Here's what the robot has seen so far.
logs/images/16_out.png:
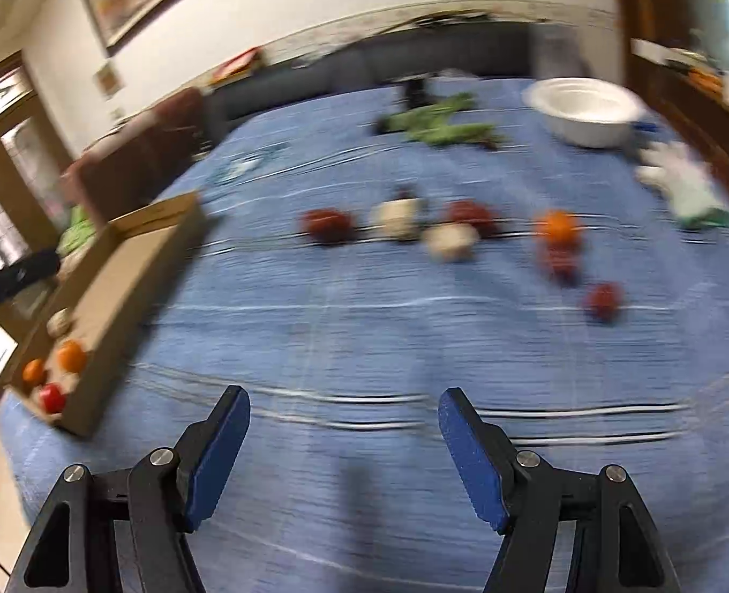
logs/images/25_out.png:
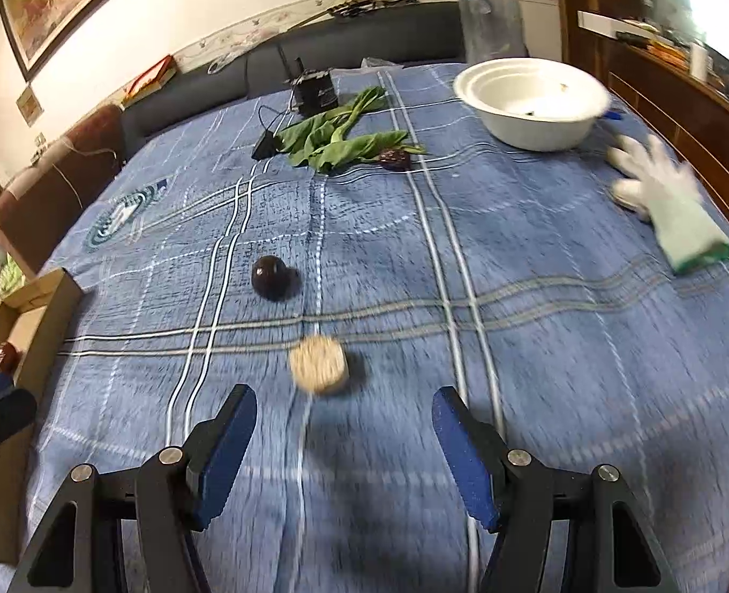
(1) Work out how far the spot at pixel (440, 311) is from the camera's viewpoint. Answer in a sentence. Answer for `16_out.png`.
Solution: It's about 19.7 centimeters away.
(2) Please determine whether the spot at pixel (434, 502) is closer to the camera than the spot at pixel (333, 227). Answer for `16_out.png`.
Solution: Yes.
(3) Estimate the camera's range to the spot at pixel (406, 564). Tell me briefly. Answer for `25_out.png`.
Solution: 9.4 centimeters.
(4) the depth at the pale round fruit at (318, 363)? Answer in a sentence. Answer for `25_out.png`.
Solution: I'd say 14.4 centimeters.
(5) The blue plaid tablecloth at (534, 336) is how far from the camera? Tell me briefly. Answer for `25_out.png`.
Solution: Around 14.4 centimeters.
